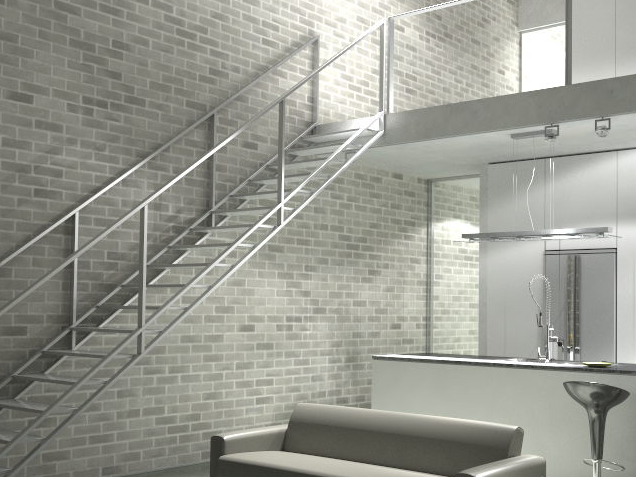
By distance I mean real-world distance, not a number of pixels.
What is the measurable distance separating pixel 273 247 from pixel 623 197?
344cm

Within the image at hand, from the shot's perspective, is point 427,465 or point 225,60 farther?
point 225,60

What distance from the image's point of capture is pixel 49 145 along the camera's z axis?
271 inches

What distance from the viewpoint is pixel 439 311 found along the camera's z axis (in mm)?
10630

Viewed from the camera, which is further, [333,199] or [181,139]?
[333,199]

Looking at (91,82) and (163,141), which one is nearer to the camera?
(91,82)

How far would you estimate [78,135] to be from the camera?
7.08 m

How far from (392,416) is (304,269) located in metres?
3.36

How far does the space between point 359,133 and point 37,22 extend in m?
3.02

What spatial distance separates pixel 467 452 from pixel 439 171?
17.4ft

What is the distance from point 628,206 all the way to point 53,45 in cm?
543

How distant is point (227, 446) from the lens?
234 inches

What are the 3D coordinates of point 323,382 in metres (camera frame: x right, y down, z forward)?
(0.06, 1.51, 9.23)

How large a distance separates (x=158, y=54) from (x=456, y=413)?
4.00 meters

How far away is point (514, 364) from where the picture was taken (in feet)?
23.4

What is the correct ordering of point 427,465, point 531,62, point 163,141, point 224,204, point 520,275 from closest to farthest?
point 427,465
point 163,141
point 224,204
point 520,275
point 531,62

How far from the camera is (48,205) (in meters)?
6.85

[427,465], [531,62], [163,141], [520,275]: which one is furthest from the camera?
[531,62]

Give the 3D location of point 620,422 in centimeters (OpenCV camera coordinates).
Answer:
(225, 137, 654)

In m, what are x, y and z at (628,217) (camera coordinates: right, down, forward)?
(2.99, -0.20, 8.55)

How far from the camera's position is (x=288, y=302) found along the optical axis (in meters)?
8.87

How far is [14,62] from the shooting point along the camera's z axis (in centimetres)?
669

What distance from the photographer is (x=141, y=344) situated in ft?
20.7
